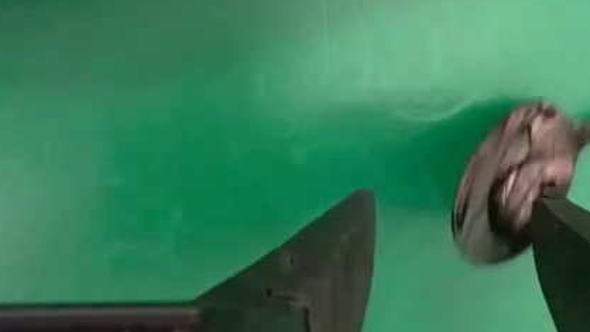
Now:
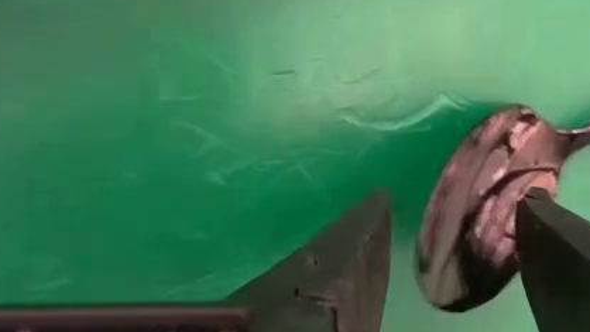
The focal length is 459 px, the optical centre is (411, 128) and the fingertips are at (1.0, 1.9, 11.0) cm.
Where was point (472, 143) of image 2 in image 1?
[498, 130]
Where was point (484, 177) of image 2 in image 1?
[509, 158]
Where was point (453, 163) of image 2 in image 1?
[482, 145]
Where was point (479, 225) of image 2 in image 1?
[504, 192]
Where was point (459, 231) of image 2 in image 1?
[487, 196]
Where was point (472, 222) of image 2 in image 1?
[498, 189]
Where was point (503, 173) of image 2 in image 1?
[524, 156]
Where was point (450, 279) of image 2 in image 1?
[481, 235]
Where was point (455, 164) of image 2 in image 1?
[483, 146]
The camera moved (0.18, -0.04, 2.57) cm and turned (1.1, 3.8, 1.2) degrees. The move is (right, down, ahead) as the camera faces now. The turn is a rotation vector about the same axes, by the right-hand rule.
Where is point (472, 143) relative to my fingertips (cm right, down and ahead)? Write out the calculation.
Same point in image 1: (498, 130)
Lens distortion: small
Without the rotation = (498, 130) rotated by (-1.1, -3.8, -1.2) degrees = (467, 137)
Parallax in y = 137 - 143 = -6 px, too small to triangulate
Depth ≈ 11.1 cm
Right of the camera = (x - centre x) × depth / focal length = (472 - 411) × 11.1 / 459 = 1.5 cm
Down from the camera = (y - centre y) × depth / focal length = (143 - 128) × 11.1 / 459 = 0.4 cm
Offset = (right, down, depth) - fingertips = (1.5, 0.4, 11.1) - (1.0, 1.9, 11.0) = (0.5, -1.5, 0.1) cm
Between the fingers? maybe
